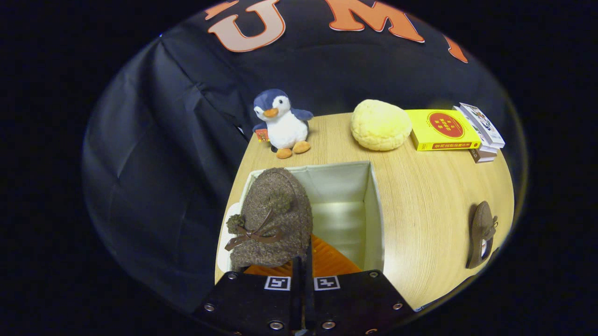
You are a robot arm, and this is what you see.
Guess how far the surface at (225,134) is from the lens. Use millimeters. Return JSON.
Answer: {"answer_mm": 775}
How far is the surface at (275,251) located from the shoe at (271,221) (millimeters)? Return JSON.
Answer: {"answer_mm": 30}
How far off is the surface at (275,251) from whoever took this picture (millimeters)? Return JSON.
Answer: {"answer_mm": 98}
Identify whichever of the shoe at (271,221) and the surface at (292,118) lies farther from the camera. Return JSON.
Answer: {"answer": "surface at (292,118)"}
